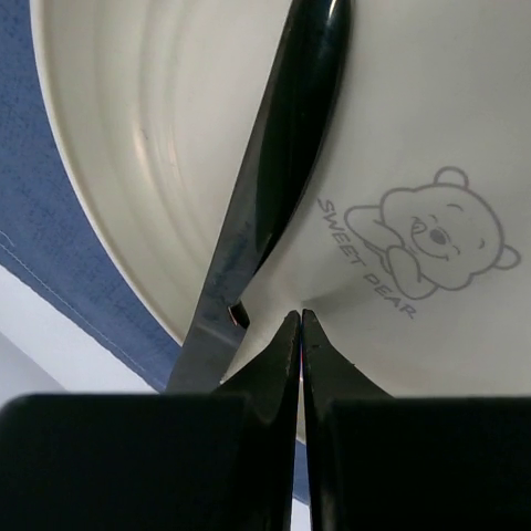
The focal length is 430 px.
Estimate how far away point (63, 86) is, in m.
0.107
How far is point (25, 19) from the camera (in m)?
0.127
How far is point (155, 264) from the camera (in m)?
0.153
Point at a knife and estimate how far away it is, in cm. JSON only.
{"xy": [299, 96], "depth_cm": 9.3}
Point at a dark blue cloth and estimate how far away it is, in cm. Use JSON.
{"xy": [7, 179], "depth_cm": 19.8}
